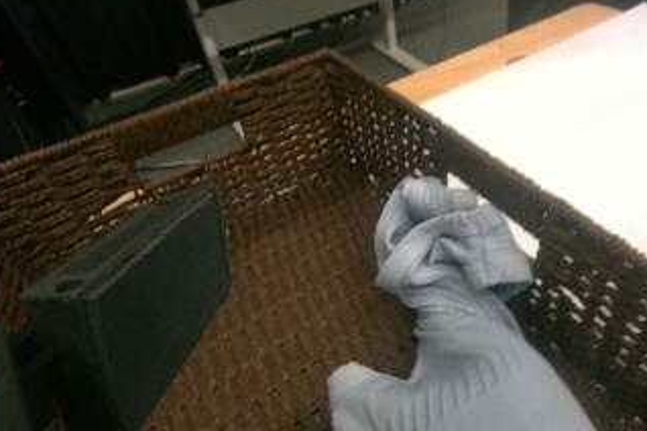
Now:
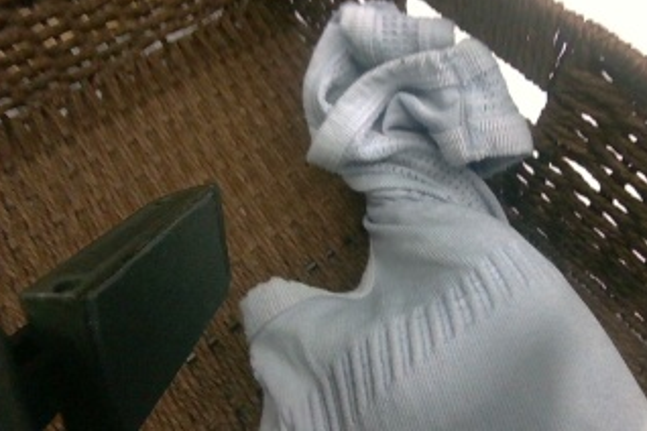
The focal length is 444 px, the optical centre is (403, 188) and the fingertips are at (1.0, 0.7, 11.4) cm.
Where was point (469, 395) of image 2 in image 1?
out of view
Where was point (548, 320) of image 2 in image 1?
[533, 392]
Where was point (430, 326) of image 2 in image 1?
[454, 394]
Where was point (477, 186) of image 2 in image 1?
[498, 305]
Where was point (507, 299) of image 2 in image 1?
[507, 378]
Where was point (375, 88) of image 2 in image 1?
[424, 235]
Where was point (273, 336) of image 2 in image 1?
[349, 402]
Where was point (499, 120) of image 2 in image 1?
[506, 258]
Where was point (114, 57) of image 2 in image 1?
[241, 207]
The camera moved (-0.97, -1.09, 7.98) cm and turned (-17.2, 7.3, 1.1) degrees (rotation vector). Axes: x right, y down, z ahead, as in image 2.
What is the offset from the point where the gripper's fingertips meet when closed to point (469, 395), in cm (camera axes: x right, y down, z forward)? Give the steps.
In image 1: out of view, so can't triangulate
Depth ≈ 11.1 cm
Right of the camera = (x − centre x) × depth / focal length = (469 − 403) × 11.1 / 444 = 1.7 cm
Down from the camera = (y − centre y) × depth / focal length = (395 − 188) × 11.1 / 444 = 5.2 cm
From the fingertips = (right, down, depth) − fingertips = (1.7, 5.2, 11.1) − (1.0, 0.7, 11.4) = (0.7, 4.5, -0.3) cm
Is that point where the fingertips would close? no
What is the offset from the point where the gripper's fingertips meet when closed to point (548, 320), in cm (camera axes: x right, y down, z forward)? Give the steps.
In image 1: (533, 392)
Lens distortion: small
Corrected for the turn = (533, 392) rotated by (17.2, -7.3, -1.1) degrees = (467, 241)
Parallax in x = 467 − 548 = -81 px
Pixels from centre = 467 − 403 = 64 px
Depth = (focal length × move right − pixels from centre × move ahead) / parallax = (444 × (-0.97) − 64 × 7.98) / (-81) = (-430.68 − 510.72) / (-81) = -941.4 / (-81) = 11.6 cm
Right of the camera = (x − centre x) × depth / focal length = (548 − 403) × 11.6 / 444 = 3.8 cm
Down from the camera = (y − centre y) × depth / focal length = (320 − 188) × 11.6 / 444 = 3.4 cm
From the fingertips = (right, down, depth) − fingertips = (3.8, 3.4, 11.6) − (1.0, 0.7, 11.4) = (2.8, 2.7, 0.2) cm
Is that point where the fingertips would close? no
